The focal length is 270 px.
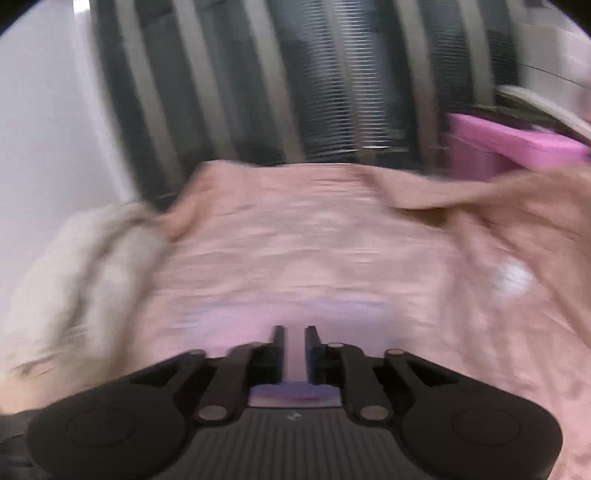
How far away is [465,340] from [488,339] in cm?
2.2

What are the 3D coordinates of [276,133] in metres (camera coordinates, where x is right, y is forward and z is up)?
(-0.040, 0.516, 0.276)

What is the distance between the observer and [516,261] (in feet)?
0.557

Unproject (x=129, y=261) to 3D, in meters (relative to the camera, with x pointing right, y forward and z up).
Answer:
(-0.219, 0.314, 0.009)

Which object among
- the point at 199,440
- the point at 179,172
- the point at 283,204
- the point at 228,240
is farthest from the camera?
the point at 179,172

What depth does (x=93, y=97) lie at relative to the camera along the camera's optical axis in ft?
1.617

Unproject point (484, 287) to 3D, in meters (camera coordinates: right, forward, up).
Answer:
(0.159, 0.192, -0.016)

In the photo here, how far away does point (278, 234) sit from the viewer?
1.278ft

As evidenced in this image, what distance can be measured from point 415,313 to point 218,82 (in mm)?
526

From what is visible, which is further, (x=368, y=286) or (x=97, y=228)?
(x=97, y=228)

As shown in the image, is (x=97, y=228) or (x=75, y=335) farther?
(x=97, y=228)

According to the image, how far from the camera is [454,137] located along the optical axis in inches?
15.84

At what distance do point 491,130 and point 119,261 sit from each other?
0.543 metres

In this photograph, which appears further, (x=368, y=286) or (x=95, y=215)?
(x=95, y=215)

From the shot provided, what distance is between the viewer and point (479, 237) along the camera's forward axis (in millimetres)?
237

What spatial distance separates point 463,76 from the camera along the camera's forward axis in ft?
1.158

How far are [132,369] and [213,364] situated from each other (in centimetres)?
21.1

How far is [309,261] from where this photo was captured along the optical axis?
12.48 inches

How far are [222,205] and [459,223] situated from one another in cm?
40.1

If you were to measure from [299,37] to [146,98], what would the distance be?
33.8 centimetres

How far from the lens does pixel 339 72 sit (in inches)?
17.92

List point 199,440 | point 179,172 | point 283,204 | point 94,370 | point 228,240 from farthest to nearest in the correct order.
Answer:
1. point 179,172
2. point 283,204
3. point 228,240
4. point 94,370
5. point 199,440

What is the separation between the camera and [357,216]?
14.87 inches
